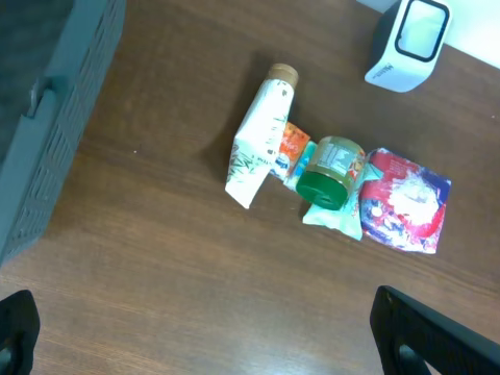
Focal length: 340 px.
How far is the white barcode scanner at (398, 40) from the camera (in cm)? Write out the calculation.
True span ≈ 10.5 cm
Opposite edges: (374, 32), (438, 53)
Apparent span = √((438 - 374)² + (53 - 32)²) = 67 px
Distance from the camera = focal length × true span / apparent span = 340 × 10.5 / 67 = 53.3 cm
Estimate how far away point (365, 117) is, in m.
0.559
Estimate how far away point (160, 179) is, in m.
0.473
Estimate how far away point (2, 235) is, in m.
0.184
